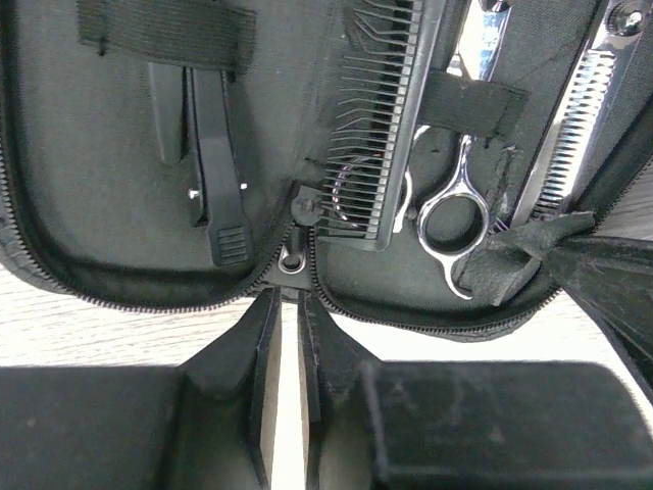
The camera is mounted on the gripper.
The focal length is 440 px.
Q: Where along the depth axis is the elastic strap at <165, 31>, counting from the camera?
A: about 111 millimetres
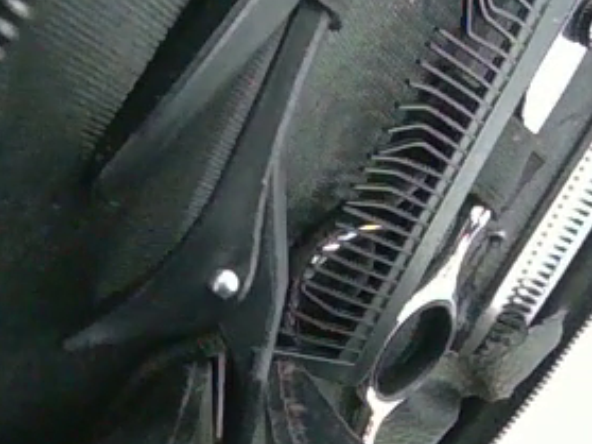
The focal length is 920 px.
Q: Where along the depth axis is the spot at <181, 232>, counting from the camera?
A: about 123 millimetres
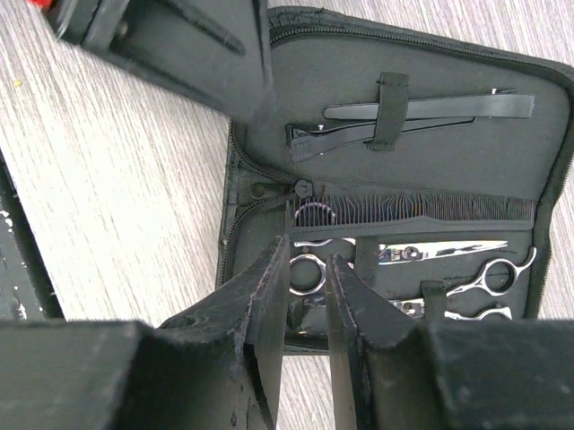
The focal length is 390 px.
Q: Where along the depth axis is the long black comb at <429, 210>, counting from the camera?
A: about 249 millimetres
